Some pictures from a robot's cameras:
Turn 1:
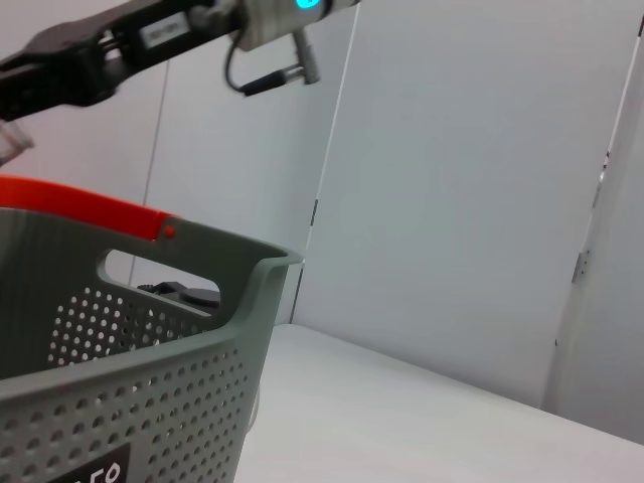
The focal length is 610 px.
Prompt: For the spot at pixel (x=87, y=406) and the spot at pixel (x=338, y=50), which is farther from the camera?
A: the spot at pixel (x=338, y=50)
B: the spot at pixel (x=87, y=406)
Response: A

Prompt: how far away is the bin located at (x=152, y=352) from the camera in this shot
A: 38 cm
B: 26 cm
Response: B

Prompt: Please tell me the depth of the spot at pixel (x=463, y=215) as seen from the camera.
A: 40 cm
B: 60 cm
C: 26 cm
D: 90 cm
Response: D

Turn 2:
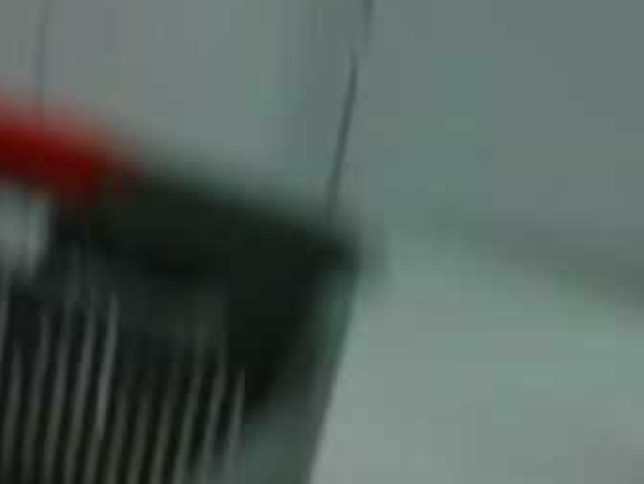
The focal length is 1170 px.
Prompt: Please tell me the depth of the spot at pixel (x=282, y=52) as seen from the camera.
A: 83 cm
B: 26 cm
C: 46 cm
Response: A

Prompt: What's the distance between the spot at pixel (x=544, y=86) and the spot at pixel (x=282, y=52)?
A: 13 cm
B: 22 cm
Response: B

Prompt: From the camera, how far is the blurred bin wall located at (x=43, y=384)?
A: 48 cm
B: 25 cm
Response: A

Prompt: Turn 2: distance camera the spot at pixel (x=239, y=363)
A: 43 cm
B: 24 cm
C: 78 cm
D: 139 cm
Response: A

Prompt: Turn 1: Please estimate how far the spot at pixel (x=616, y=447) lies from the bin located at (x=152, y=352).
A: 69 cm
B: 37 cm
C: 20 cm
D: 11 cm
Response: A

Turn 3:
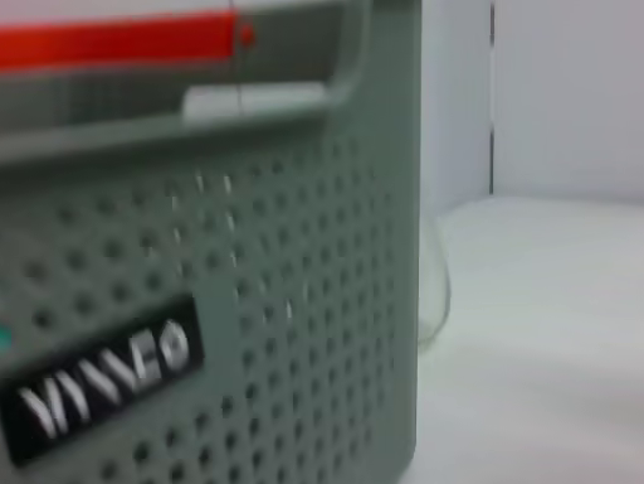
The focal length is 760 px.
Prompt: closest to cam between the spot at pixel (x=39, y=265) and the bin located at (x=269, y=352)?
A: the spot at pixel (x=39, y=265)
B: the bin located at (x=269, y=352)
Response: A

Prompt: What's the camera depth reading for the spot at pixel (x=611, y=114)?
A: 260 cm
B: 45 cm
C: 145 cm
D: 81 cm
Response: D

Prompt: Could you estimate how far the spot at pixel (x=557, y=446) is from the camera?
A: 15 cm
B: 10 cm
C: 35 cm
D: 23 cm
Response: C

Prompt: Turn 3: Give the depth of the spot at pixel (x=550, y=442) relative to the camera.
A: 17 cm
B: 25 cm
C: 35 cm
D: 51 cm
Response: C

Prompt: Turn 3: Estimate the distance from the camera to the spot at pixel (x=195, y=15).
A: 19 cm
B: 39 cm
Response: B

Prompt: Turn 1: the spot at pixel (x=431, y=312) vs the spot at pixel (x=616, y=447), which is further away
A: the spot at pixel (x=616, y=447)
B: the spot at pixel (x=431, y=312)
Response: B

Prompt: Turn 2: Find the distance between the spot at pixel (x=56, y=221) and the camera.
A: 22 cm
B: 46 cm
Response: B

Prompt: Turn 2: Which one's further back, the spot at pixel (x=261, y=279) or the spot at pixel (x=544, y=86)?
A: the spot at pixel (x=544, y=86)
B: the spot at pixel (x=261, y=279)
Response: A

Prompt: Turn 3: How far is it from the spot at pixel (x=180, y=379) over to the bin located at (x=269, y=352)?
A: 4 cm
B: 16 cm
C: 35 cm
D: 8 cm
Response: A

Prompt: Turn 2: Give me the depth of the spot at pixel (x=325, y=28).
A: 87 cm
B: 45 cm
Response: A

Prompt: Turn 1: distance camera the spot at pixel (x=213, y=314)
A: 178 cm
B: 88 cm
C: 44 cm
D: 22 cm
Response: C

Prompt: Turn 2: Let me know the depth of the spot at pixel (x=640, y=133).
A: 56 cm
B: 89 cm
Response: B

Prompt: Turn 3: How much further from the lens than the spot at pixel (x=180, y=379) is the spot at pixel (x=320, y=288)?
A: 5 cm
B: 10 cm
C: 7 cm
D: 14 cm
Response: A

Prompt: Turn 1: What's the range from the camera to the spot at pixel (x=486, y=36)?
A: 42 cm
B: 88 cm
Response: B

